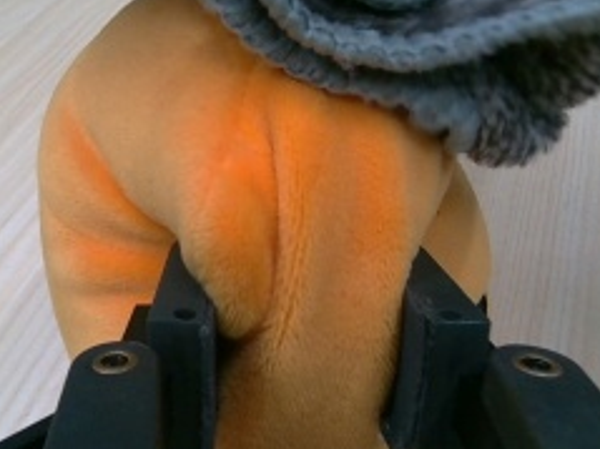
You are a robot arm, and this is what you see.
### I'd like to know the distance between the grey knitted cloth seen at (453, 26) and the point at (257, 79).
31 mm

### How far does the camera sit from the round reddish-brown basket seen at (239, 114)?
no round reddish-brown basket in view

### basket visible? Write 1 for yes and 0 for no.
0

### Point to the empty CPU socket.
empty CPU socket not found

